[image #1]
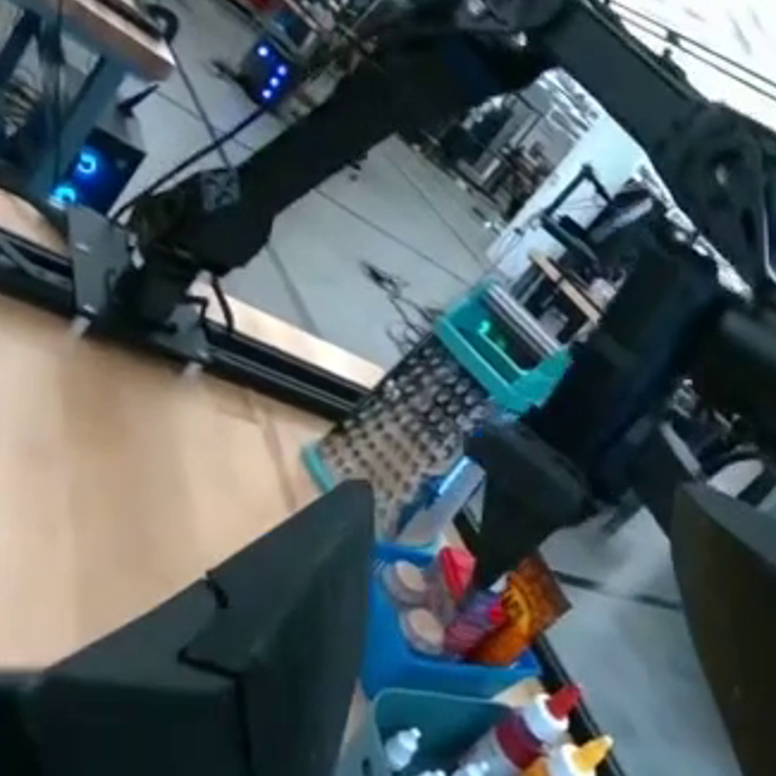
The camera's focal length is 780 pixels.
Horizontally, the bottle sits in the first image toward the right.
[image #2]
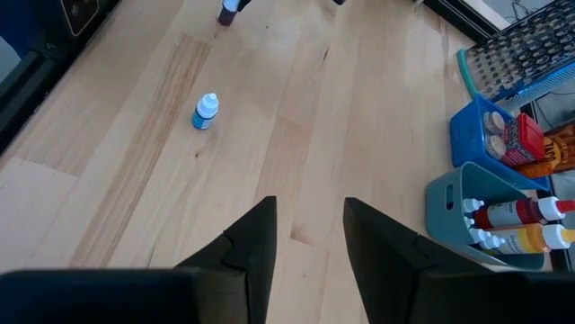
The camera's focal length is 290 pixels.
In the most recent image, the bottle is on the right.
